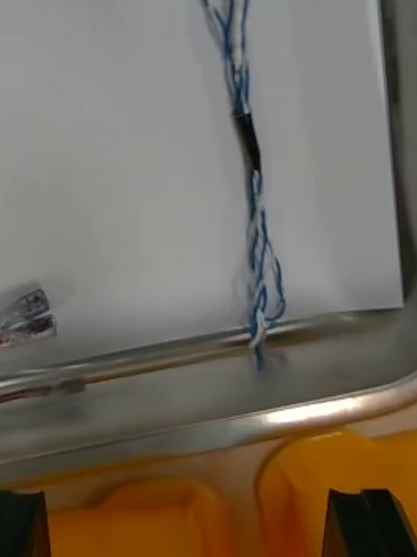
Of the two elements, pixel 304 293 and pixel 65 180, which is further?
pixel 304 293

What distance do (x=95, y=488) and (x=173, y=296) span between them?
0.273 ft

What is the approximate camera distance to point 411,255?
0.666 ft

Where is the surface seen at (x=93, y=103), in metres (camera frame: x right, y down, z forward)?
(-0.033, -0.050, 0.173)

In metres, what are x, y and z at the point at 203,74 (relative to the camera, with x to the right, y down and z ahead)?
(-0.001, -0.058, 0.173)

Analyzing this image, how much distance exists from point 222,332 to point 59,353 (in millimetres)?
55

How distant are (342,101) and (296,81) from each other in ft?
0.051

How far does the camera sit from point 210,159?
185 mm

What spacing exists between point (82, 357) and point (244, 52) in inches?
4.42

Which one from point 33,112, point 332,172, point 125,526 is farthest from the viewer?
point 125,526

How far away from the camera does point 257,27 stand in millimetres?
169

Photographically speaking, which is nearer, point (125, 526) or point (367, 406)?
point (367, 406)

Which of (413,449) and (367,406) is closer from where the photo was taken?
(367,406)

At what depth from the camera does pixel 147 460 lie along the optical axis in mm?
198

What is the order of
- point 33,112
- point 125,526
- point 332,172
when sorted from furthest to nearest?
point 125,526
point 332,172
point 33,112

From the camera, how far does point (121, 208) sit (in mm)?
189

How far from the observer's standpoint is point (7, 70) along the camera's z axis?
16.6 centimetres

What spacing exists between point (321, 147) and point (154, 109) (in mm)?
52

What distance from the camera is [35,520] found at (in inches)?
3.99

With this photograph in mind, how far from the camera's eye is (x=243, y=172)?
188 millimetres

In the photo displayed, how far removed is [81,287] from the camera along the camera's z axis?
0.200m

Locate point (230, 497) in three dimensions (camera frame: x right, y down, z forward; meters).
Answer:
(0.008, 0.083, 0.248)

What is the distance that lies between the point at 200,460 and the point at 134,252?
0.088 m
